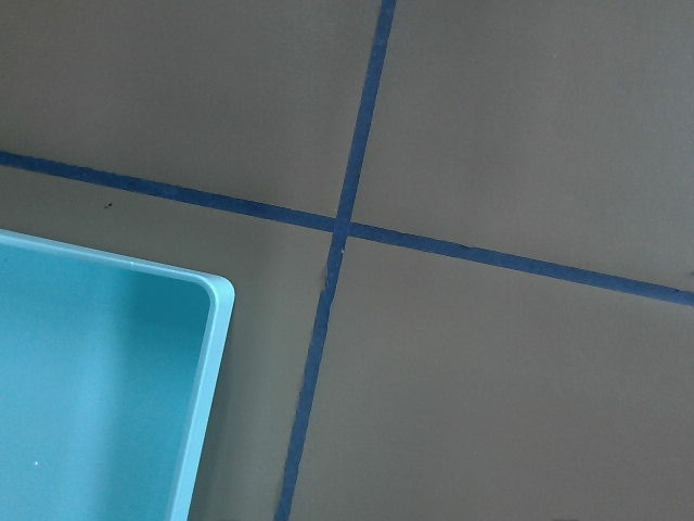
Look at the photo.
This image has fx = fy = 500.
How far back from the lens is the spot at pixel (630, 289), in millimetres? Around 366 mm.
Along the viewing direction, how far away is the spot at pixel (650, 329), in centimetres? Around 36.7 cm.
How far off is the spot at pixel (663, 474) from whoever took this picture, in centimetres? Around 37.0 cm.
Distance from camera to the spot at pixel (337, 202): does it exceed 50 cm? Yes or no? No.
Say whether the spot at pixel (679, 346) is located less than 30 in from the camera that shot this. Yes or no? Yes.
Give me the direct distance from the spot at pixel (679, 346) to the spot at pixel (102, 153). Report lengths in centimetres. Around 43.7 cm.
